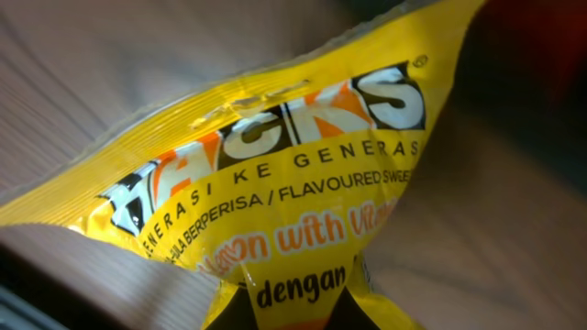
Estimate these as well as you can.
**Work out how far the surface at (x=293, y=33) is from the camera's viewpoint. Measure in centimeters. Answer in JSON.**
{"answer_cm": 16.0}

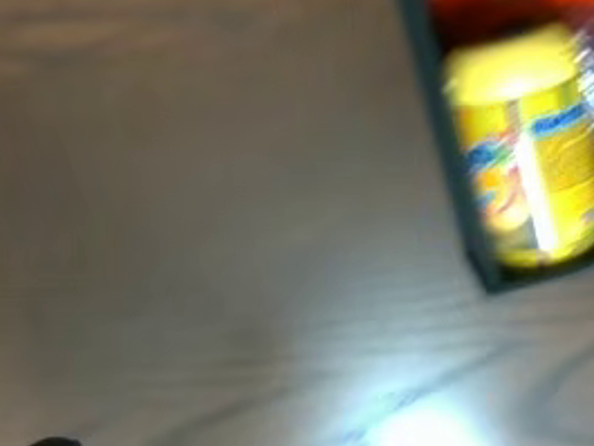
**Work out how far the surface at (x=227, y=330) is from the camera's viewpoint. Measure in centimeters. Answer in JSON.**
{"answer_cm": 38.1}

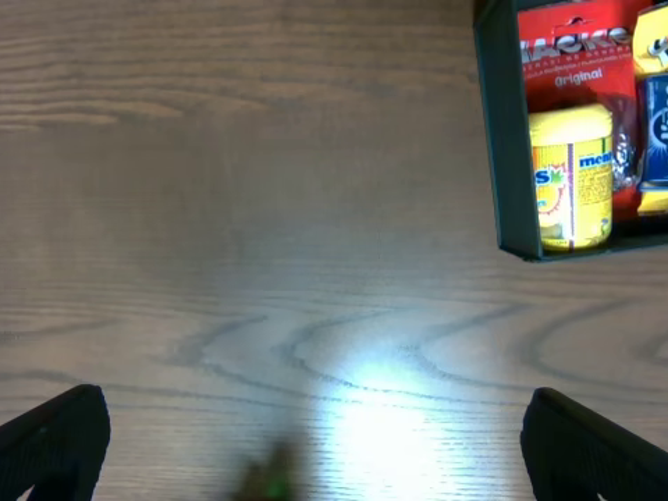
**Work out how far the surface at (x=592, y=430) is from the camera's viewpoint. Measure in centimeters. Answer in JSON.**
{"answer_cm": 7.4}

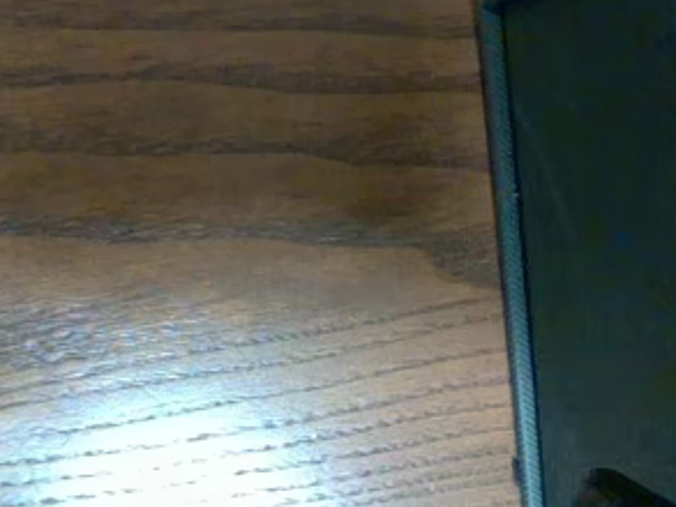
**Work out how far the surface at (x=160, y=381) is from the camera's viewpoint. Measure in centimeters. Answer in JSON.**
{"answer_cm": 13.0}

